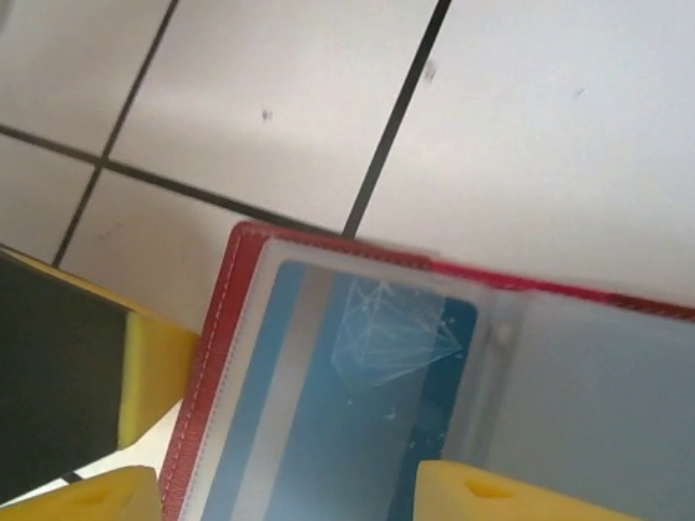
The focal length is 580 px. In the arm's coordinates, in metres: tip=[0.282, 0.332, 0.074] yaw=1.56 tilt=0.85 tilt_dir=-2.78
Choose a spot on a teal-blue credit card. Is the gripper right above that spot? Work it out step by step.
Teal-blue credit card: pixel (348, 436)
Going straight down, the gripper lands at: (375, 482)
Offset right in the picture ≈ -0.006 m
Offset up in the picture ≈ 0.012 m
Picture right, in the arm's axes = (cos(yaw), sin(yaw)) = (cos(1.56), sin(1.56)) = (0.011, 1.000)
Picture up, in the arm's axes = (-sin(yaw), cos(yaw)) = (-1.000, 0.011)
Move = offset right × picture right + offset up × picture up = -0.006 × (0.011, 1.000) + 0.012 × (-1.000, 0.011) = (-0.012, -0.006) m
Target = tip + move = (0.282, 0.332) + (-0.012, -0.006) = (0.270, 0.326) m
Distance to move = √((-0.012)² + (-0.006)²) = 0.013 m
Lined up (within 0.02 m)? 0.013 < 0.02, so yes
